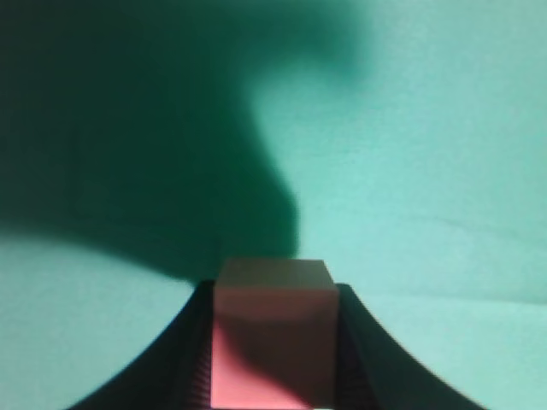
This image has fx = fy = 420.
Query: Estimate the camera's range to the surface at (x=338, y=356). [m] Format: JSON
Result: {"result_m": 0.105}
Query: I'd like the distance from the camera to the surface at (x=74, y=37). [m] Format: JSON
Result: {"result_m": 0.118}
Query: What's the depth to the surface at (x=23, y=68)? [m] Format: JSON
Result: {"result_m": 0.117}
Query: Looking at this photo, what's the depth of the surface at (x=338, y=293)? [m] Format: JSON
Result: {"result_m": 0.101}
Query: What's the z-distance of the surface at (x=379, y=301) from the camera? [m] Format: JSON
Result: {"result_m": 0.155}
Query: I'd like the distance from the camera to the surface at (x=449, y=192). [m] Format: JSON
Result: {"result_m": 0.151}
